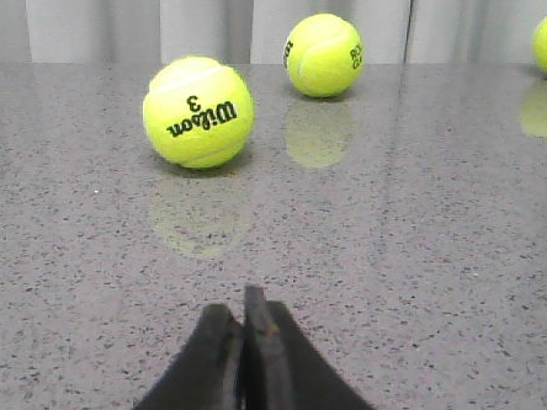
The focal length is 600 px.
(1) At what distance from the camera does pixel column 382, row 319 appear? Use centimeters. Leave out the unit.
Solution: 25.4
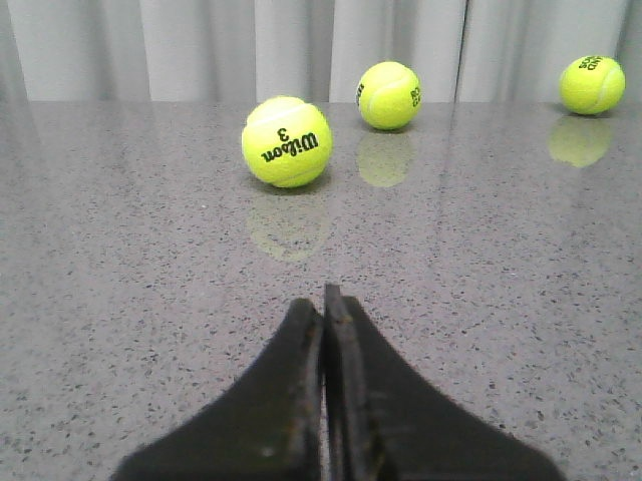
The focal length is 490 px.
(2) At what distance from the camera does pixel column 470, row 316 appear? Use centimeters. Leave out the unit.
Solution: 24.7
